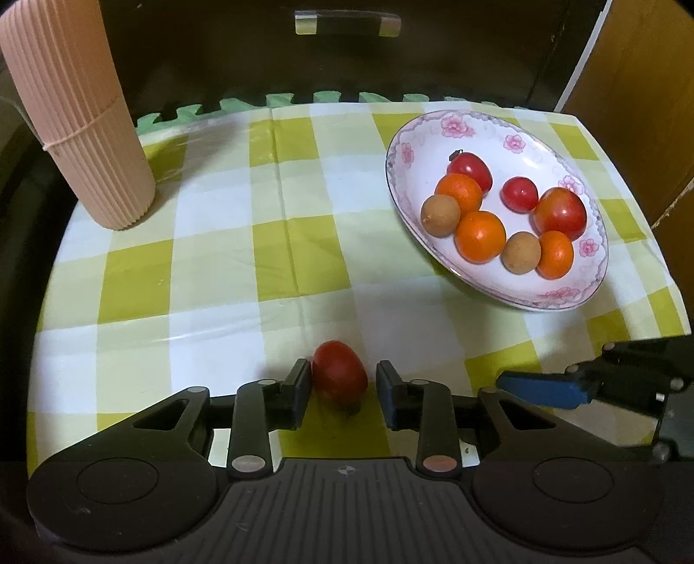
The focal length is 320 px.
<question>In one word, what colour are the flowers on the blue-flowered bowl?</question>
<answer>Pink</answer>
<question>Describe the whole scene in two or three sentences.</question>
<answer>A black gripper reaches over a table with a checked cloth, with a small red fruit or vegetable between its jaws. A flower-patterned bowl at the upper right holds round red, orange and brown items. A ribbed pink object stands at the upper left, and there is a dark surface behind the table.</answer>
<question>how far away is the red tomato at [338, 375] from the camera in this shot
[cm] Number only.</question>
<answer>14.4</answer>
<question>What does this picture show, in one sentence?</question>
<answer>It shows a black gripper with a small red item between its jaws, above a checked tablecloth with a bowl of round, fruit-like items nearby.</answer>
